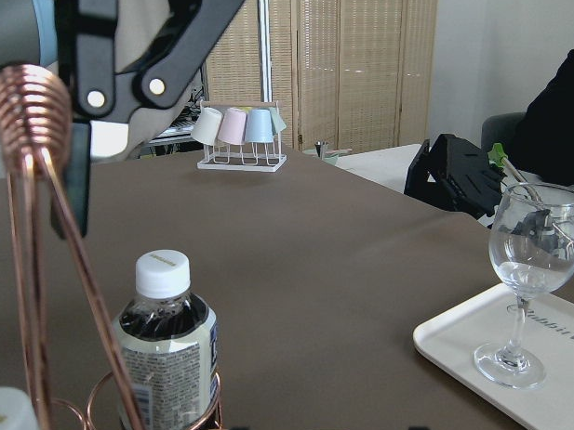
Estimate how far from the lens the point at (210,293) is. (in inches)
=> 24.1 in
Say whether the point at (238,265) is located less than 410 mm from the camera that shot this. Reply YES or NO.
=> NO
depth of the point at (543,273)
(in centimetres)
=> 37.9 cm
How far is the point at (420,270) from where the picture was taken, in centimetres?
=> 65.3 cm
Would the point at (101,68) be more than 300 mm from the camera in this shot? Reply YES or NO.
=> NO
